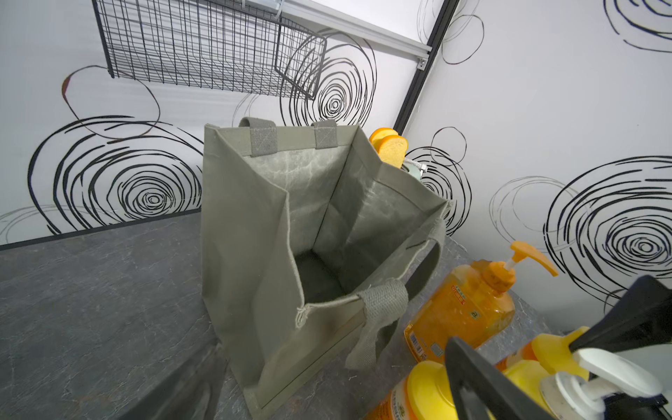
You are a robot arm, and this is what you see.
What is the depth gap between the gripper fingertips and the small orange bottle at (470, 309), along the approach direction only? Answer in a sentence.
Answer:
Depth-wise, along the approach, the small orange bottle at (470, 309) lies in front of the fingers by 0.18 meters.
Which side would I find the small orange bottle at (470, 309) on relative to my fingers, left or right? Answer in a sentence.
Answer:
To line up with the small orange bottle at (470, 309), the gripper must shift right.
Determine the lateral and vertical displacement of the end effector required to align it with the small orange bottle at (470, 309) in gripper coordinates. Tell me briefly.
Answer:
Move 0.19 meters to the right and 0.18 meters down.
